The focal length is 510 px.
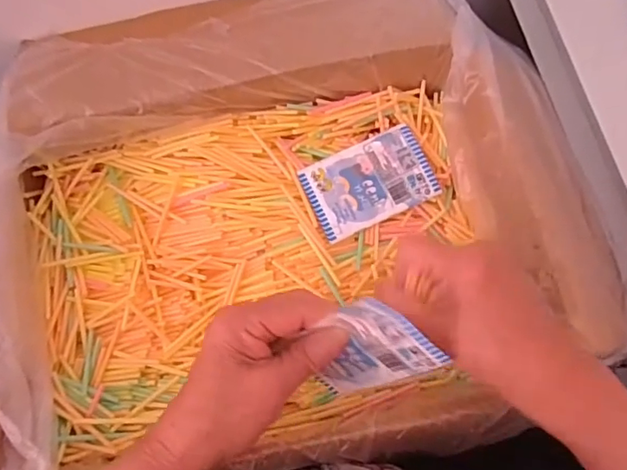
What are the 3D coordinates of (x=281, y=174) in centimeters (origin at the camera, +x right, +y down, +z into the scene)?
(-2.7, -5.2, 43.1)

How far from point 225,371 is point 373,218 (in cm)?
19.3

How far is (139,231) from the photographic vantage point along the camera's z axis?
432mm

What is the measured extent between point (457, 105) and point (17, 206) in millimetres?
342

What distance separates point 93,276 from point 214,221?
0.354 feet

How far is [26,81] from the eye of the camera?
0.401 metres

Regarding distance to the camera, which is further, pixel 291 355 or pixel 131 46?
pixel 131 46

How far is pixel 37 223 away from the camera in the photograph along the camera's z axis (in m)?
0.419

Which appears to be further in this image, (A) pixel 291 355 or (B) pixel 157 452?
(A) pixel 291 355

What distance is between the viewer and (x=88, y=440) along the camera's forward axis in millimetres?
378

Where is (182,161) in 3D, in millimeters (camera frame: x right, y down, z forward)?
(-112, -62, 433)

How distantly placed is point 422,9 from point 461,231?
186mm

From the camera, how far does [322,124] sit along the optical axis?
0.449 metres

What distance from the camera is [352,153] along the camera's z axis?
433 millimetres

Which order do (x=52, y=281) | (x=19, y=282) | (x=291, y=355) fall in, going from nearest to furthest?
1. (x=291, y=355)
2. (x=19, y=282)
3. (x=52, y=281)

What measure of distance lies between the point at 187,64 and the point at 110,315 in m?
0.211

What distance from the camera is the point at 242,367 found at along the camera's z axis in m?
0.282

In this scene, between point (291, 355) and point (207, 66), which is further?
point (207, 66)

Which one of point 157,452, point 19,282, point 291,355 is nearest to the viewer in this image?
point 157,452

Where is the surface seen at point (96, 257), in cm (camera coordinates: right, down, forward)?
(-18.1, 1.8, 42.3)

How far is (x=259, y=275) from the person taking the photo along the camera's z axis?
422 mm

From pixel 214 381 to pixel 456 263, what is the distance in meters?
0.149

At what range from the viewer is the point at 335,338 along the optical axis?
301 millimetres
